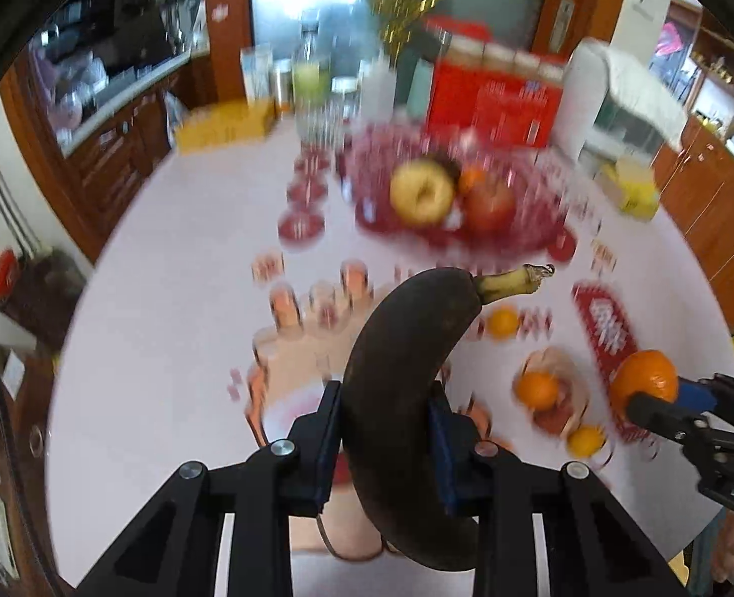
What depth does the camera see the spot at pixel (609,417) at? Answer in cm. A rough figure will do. 23cm
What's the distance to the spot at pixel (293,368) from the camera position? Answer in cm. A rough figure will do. 26cm
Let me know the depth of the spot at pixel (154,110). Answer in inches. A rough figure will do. 44in
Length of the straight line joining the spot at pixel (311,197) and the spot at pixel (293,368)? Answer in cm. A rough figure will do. 23cm
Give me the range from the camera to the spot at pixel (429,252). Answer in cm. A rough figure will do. 34cm
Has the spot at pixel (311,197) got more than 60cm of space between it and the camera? no
